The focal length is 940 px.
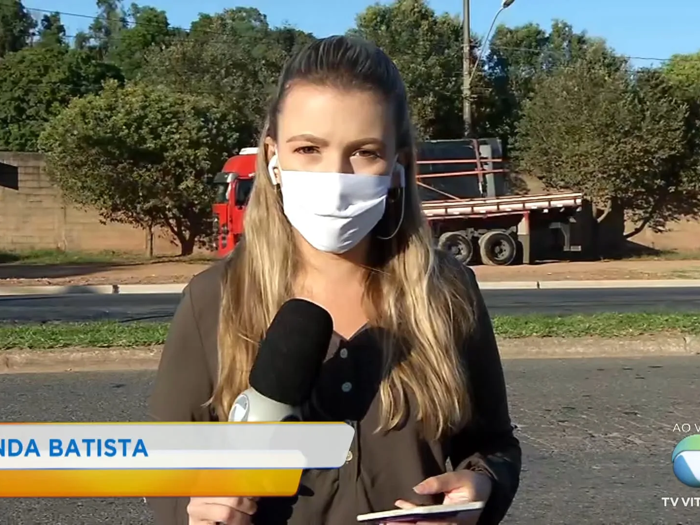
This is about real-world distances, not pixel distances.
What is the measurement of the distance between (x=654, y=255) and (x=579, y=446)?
21336 mm

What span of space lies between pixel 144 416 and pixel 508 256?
17.9 meters

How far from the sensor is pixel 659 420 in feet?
20.5

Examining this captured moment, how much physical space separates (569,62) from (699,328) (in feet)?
67.0

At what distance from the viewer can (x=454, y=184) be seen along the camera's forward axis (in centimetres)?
2358

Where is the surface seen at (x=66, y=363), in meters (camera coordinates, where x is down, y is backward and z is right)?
(0.85, -7.90, -2.39)

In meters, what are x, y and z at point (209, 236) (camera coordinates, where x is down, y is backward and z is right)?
(-0.70, -25.31, -3.77)

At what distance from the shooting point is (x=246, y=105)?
29154 millimetres

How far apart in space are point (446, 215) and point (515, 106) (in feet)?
25.3

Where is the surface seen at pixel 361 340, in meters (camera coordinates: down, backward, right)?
(0.14, -1.75, 0.02)

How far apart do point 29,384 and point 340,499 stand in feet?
20.4

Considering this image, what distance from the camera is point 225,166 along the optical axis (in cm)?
2099

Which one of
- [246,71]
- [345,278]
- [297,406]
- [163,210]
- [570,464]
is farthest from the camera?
[246,71]

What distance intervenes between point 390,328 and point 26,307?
12.2 metres

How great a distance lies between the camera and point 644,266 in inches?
856

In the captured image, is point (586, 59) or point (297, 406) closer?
point (297, 406)

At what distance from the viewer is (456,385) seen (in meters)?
1.75

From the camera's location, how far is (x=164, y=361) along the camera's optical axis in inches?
69.4

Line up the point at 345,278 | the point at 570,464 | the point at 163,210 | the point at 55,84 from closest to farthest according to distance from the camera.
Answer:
the point at 345,278 → the point at 570,464 → the point at 163,210 → the point at 55,84

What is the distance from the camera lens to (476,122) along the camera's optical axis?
2812cm

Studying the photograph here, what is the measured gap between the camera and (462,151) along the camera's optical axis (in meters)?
23.3

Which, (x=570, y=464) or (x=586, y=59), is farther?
(x=586, y=59)
